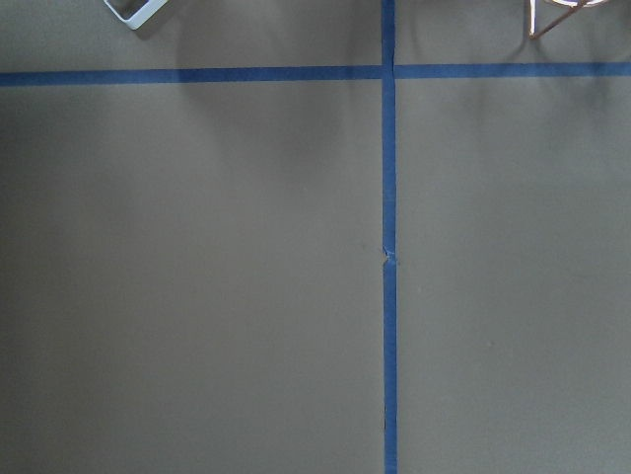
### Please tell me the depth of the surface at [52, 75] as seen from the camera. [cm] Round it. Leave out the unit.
33

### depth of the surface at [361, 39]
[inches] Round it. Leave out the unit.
13

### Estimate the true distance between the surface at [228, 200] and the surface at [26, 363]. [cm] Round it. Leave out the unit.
20

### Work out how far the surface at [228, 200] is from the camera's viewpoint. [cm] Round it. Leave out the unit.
34

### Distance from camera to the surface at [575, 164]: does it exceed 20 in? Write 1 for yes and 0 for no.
0

